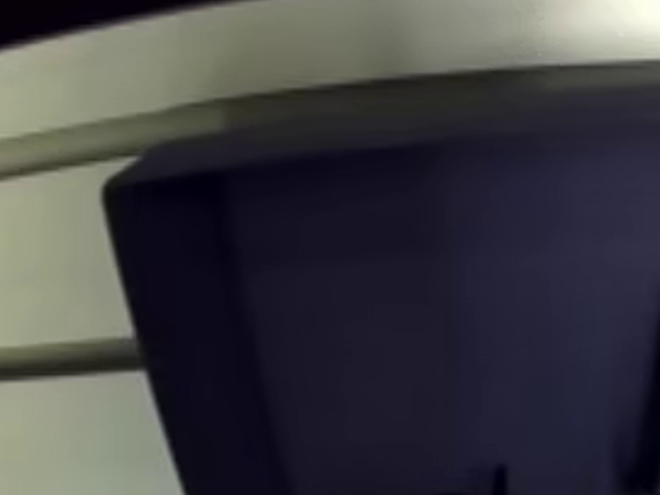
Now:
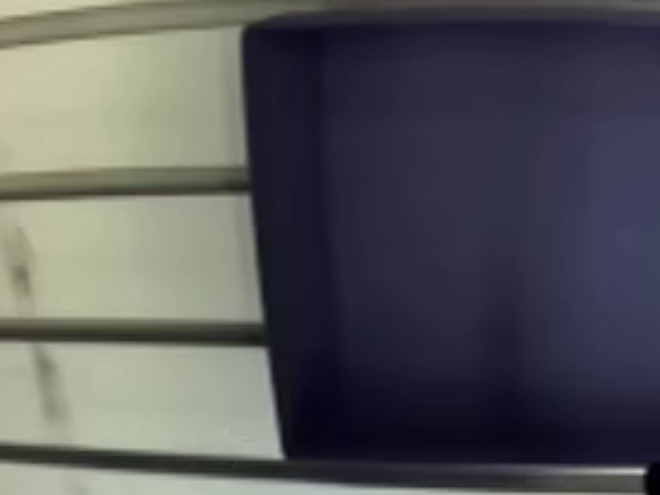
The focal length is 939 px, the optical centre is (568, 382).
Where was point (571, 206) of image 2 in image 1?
[580, 355]
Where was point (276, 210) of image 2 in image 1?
[192, 412]
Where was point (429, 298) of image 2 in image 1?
[411, 482]
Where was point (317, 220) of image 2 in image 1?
[254, 405]
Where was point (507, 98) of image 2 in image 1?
[479, 225]
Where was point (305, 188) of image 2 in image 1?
[230, 370]
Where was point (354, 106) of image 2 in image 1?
[278, 254]
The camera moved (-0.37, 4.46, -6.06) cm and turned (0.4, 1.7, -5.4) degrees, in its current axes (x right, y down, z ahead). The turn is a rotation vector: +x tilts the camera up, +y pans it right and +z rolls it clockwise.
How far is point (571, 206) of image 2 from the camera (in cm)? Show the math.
Same point in image 1: (580, 355)
Lens distortion: small
With the camera's turn undone = (580, 355) rotated by (-0.4, -1.7, 5.4) degrees = (554, 361)
Parallax in y = 361 - 206 = 155 px
Pixels from centre = 361 - 382 = -21 px
Depth = (focal length · move down - pixels from centre · move ahead) / parallax = (939 · 4.46 - (-21) · (-6.06)) / 155 = (4187.94 - 127.26) / 155 = 4060.68 / 155 = 26.2 cm
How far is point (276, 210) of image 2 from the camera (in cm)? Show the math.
Same point in image 1: (192, 412)
Lens distortion: too large to triangulate
Depth by eye ≈ 23.2 cm
